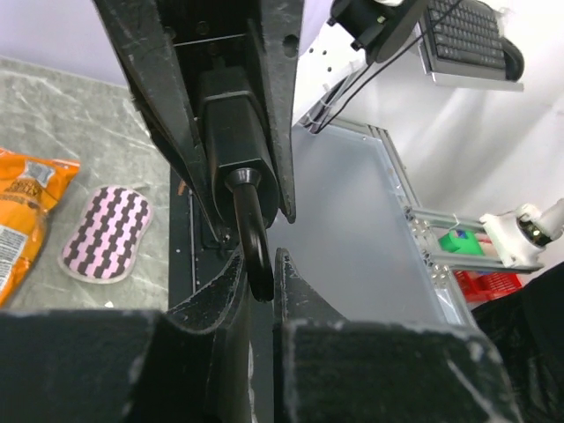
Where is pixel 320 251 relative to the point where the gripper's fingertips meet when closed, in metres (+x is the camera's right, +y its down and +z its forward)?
(0.079, 0.052, 0.489)

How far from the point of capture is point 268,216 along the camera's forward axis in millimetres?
136

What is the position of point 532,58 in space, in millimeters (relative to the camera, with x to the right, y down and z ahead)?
(717, -442, 971)

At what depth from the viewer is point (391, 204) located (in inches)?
32.56

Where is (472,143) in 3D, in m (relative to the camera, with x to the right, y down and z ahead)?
(0.689, -0.253, 1.228)

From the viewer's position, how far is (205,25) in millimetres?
146

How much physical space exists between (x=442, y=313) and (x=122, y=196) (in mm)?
634

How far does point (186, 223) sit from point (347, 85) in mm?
465

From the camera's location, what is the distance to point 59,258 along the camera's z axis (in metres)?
0.427

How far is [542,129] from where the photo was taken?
1.224 meters

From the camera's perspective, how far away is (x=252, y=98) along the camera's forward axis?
0.133 m

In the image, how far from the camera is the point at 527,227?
0.855 m

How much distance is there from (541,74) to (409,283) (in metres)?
0.832

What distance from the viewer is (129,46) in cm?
12.1

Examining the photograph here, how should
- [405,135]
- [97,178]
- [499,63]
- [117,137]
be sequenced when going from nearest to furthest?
[97,178] → [117,137] → [499,63] → [405,135]

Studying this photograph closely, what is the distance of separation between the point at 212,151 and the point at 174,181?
1.612 feet

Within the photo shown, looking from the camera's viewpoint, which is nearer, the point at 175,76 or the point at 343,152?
the point at 175,76

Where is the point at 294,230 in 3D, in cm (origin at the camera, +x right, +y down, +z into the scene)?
(2.6, 3.1, 63.8)

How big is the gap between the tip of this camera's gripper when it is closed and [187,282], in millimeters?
382

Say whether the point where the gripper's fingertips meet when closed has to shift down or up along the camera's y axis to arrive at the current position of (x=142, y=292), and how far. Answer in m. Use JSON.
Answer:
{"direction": "down", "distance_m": 0.087}

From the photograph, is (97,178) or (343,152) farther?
(343,152)

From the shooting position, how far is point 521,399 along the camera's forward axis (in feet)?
2.717

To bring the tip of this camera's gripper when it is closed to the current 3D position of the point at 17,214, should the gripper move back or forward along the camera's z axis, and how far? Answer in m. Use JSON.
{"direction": "forward", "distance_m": 0.254}

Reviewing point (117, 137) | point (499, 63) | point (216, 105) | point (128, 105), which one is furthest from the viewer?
point (499, 63)

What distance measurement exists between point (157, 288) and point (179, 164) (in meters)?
0.342

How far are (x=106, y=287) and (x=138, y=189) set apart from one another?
16.5 cm

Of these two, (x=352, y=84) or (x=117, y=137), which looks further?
(x=352, y=84)
